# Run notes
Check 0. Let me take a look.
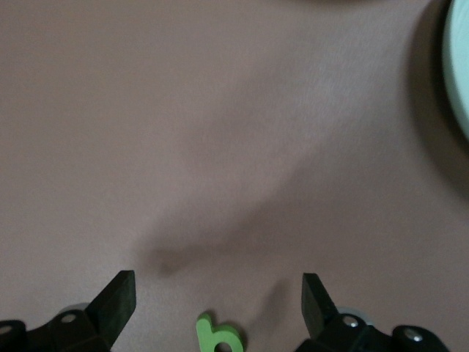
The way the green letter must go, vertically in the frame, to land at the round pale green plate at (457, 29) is up.
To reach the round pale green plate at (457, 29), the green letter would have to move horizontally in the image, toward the right.
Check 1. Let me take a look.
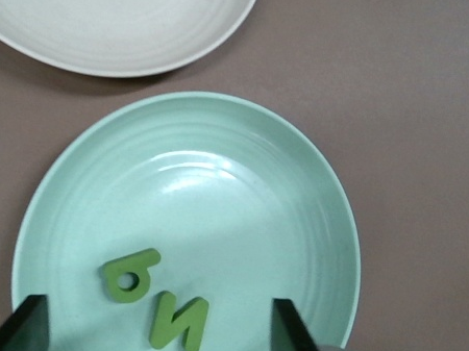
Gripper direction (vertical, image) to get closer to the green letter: down.
